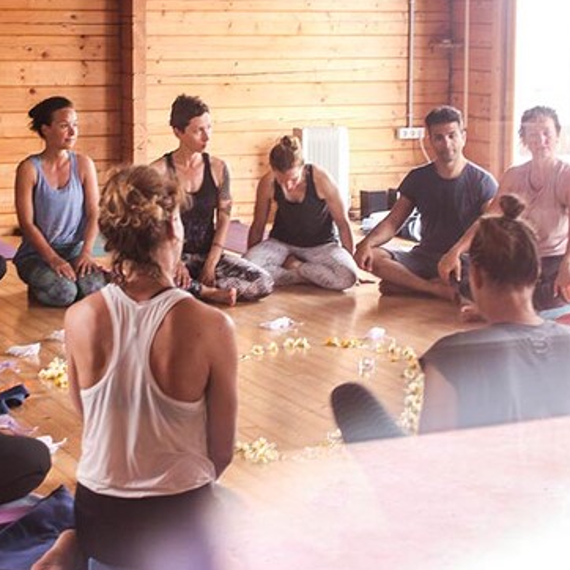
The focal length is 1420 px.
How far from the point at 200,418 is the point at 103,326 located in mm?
259

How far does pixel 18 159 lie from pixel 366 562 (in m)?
5.68

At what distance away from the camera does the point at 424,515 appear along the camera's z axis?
229cm

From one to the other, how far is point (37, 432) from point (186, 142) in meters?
2.08

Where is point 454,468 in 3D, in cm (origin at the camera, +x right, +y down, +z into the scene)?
(27, 29, 227)

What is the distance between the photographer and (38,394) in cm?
446

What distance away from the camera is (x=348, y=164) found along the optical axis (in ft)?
28.2

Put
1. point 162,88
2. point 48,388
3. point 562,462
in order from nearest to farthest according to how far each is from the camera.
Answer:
point 562,462 < point 48,388 < point 162,88

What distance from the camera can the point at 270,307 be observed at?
576 cm

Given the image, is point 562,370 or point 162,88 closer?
point 562,370

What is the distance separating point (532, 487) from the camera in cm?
215

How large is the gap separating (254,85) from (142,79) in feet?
2.57

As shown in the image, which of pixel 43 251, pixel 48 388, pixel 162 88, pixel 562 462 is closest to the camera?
pixel 562 462

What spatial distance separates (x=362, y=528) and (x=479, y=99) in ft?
20.7

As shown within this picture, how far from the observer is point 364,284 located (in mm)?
6192

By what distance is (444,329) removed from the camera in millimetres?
5050

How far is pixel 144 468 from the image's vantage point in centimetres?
276

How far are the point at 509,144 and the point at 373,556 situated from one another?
20.2 ft

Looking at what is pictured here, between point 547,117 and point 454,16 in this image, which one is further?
point 454,16

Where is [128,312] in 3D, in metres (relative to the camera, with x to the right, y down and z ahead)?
(-0.30, 0.05, 2.70)

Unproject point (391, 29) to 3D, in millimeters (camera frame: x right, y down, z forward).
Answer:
(652, -1567, 8667)

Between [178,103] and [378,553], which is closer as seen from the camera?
[378,553]

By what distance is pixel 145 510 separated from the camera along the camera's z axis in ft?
9.11
